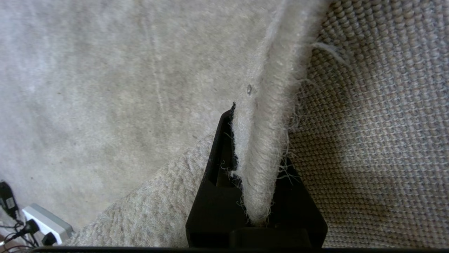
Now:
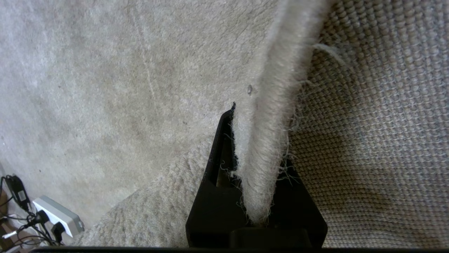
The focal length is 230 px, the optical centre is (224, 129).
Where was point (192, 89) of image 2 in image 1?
[205, 102]
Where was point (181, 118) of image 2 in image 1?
[191, 132]
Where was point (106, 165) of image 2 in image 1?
[105, 175]
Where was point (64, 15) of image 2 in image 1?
[68, 21]
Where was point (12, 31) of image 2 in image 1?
[10, 34]
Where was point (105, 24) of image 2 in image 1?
[113, 32]
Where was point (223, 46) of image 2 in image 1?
[242, 61]
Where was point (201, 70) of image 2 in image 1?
[215, 84]
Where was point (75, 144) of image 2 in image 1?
[73, 153]
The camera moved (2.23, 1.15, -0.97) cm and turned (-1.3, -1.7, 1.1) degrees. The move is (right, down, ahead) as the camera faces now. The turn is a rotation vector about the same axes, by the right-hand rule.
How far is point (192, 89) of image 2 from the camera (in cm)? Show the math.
In image 1: (205, 102)
Lens distortion: small
With the camera's turn undone = (205, 102) rotated by (1.3, 1.7, -1.1) degrees = (211, 97)
Shift in x = 211 - 192 = 19 px
Pixels from centre = 211 - 224 = -13 px
Depth = (focal length × move right - pixels from centre × move ahead) / shift = (230 × 2.23 - (-13) × (-0.97)) / 19 = (512.9 - 12.61) / 19 = 500.29 / 19 = 26.3 cm
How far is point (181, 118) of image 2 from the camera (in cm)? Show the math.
In image 1: (191, 132)
Lens distortion: small
With the camera's turn undone = (191, 132) rotated by (1.3, 1.7, -1.1) degrees = (198, 127)
Shift in x = 198 - 181 = 17 px
Pixels from centre = 198 - 224 = -26 px
Depth = (focal length × move right - pixels from centre × move ahead) / shift = (230 × 2.23 - (-26) × (-0.97)) / 17 = (512.9 - 25.22) / 17 = 487.68 / 17 = 28.7 cm
